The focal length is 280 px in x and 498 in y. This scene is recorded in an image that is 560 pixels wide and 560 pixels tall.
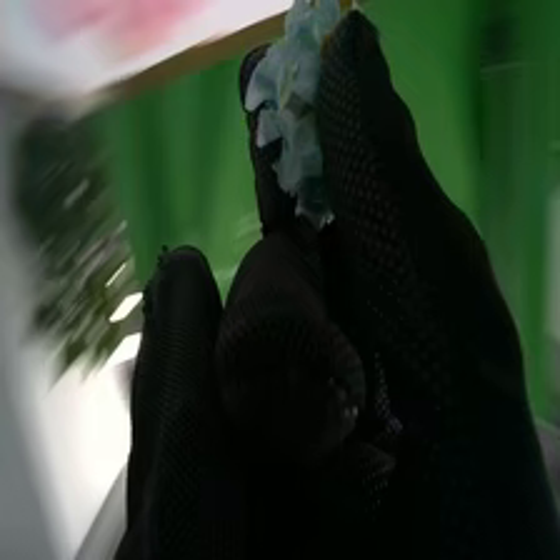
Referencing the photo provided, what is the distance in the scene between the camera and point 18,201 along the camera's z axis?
88.47 inches

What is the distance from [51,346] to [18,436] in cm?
43.9

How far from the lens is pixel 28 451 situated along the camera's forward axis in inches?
91.26

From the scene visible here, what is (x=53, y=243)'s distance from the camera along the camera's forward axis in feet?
7.951

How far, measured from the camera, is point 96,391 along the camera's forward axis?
2.899 meters

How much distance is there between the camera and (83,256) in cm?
256.7

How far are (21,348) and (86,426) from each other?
746mm

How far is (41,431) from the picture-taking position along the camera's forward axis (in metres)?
2.404

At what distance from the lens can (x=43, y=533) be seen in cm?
241.1

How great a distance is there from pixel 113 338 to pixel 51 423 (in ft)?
2.037

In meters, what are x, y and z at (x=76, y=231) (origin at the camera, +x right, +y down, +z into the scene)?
(-1.860, -0.237, 2.522)

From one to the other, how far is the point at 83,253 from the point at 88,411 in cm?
91.5

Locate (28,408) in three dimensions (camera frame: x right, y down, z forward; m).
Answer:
(-2.095, 0.607, 2.310)

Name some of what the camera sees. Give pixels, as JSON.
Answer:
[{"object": "pale blue-green flower", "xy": [296, 106]}, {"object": "blurred pink flower", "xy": [118, 23]}]

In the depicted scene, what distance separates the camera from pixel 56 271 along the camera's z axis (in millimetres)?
2422
